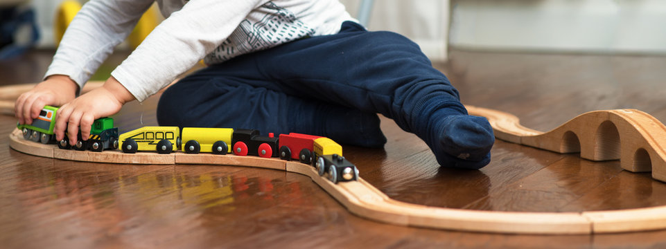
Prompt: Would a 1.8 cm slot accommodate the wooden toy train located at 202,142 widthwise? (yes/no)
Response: no

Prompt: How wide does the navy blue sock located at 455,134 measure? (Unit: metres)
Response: Looks like 0.069 m.

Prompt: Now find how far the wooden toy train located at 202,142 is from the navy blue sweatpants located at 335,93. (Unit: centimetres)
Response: About 20.2 cm.

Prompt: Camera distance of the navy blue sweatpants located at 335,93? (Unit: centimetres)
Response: About 137.6 cm.

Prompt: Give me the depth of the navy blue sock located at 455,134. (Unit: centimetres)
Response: It's 116.9 cm away.

